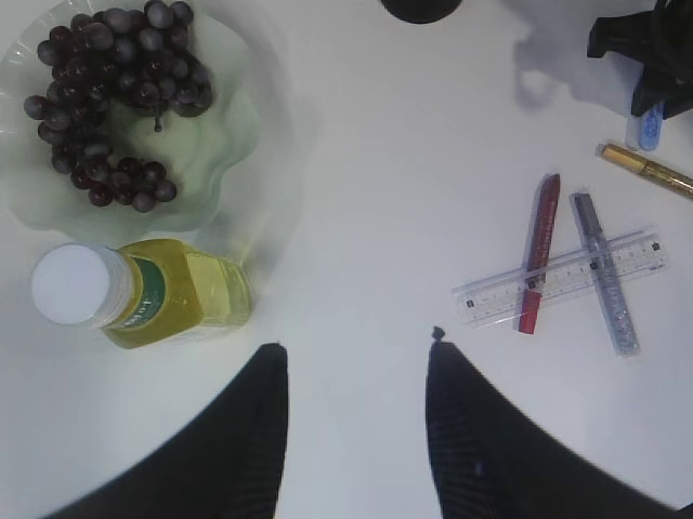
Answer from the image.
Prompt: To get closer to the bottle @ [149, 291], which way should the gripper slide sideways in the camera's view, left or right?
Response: Left.

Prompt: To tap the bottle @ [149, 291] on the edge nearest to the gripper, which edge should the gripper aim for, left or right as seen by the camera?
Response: Right.

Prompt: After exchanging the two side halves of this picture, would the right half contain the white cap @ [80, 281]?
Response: Yes.

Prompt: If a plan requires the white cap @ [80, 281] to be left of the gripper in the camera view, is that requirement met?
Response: Yes.

